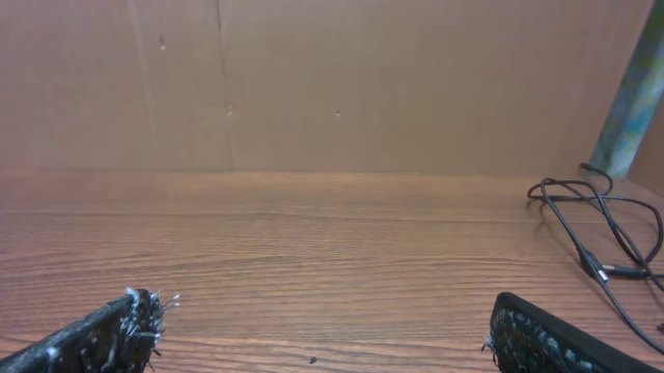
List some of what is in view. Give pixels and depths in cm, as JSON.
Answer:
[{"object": "metal-tipped plug", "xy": [608, 270], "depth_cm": 38.1}]

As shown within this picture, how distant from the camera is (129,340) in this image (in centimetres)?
7.9

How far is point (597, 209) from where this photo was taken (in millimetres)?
519

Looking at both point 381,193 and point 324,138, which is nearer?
point 381,193

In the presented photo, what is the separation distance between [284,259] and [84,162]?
1.635ft

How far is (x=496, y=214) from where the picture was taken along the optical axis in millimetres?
501

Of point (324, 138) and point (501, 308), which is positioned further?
point (324, 138)

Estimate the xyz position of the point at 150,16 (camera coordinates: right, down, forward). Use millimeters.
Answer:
(-285, -271, 534)

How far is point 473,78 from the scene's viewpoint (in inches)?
22.31

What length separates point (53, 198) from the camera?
53.8cm

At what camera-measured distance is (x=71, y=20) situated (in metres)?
0.538

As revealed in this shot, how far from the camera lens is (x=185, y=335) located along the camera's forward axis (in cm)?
30.6

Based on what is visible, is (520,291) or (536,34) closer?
(520,291)

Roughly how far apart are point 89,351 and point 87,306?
344 mm

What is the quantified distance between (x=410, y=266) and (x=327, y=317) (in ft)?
0.402

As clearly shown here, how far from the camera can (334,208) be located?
1.694ft

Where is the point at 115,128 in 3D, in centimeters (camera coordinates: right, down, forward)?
(-39.3, -10.3, 61.5)

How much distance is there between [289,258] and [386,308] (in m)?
0.130
